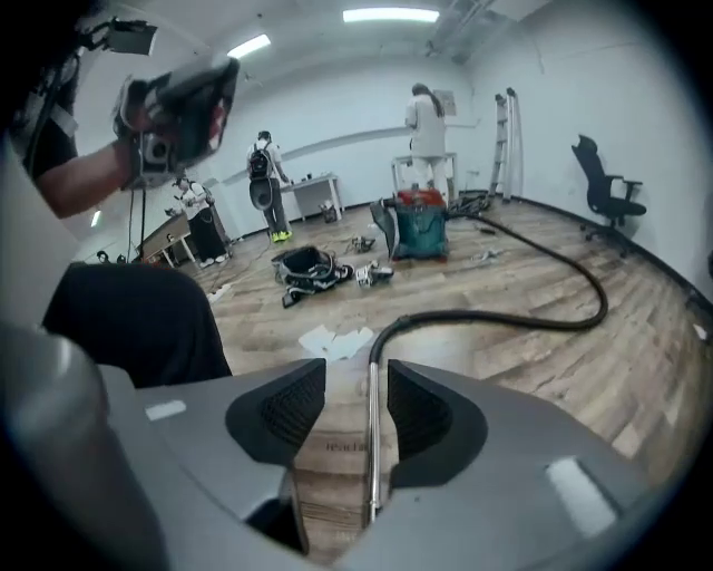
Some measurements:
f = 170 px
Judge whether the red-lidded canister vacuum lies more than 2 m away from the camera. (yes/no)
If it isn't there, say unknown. no
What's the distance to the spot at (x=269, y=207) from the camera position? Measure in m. roughly 2.15 m
